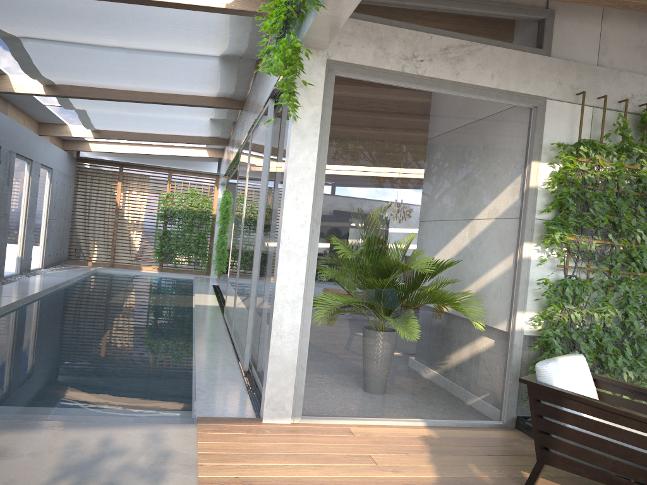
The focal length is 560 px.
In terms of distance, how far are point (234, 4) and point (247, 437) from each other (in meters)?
3.79

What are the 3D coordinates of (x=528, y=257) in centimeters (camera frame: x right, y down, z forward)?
(164, 12, 447)

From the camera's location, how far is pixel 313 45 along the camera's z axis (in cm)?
397

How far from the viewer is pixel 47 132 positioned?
12.6 metres

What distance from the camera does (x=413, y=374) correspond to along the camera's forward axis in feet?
14.2

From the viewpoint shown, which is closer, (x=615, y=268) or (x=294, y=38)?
(x=294, y=38)

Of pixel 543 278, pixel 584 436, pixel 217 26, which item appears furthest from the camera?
pixel 217 26

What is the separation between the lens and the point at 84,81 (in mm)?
8335

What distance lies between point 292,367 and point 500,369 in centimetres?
170

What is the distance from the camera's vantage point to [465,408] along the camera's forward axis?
174 inches

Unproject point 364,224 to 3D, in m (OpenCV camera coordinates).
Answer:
(0.31, -0.13, 4.20)

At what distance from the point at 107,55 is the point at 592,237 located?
6.22 meters

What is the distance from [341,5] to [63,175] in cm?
1355

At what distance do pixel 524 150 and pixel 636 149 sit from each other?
844 millimetres

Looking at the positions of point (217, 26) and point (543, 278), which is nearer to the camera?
point (543, 278)

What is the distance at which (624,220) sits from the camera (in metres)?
4.43

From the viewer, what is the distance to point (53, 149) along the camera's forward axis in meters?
13.6

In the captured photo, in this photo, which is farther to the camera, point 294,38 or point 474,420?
point 474,420

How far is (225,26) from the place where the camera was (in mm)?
5969

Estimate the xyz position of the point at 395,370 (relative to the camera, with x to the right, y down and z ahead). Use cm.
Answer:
(55, 98, 428)

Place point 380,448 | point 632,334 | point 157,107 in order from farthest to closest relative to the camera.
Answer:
point 157,107 > point 632,334 > point 380,448

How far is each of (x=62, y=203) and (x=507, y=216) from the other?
13.6m

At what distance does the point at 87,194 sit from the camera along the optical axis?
661 inches
